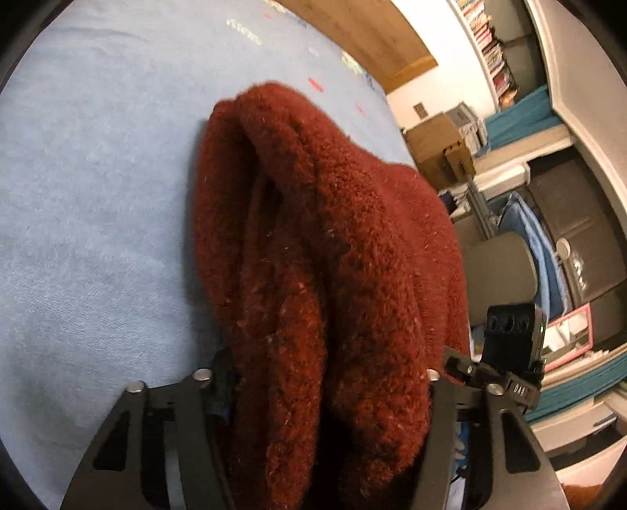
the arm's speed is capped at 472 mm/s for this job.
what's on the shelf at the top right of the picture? a row of books
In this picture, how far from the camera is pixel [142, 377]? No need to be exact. Somewhere near 0.09 metres.
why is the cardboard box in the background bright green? it isn't green, the cardboard box is brown.
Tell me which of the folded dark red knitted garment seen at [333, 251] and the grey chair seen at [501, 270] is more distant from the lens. That would be the grey chair.
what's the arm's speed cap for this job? 472 mm/s
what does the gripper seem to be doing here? handling a piece of fabric
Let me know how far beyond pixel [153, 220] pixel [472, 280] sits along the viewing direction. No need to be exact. Pixel [472, 280] is 0.97 metres farther back.
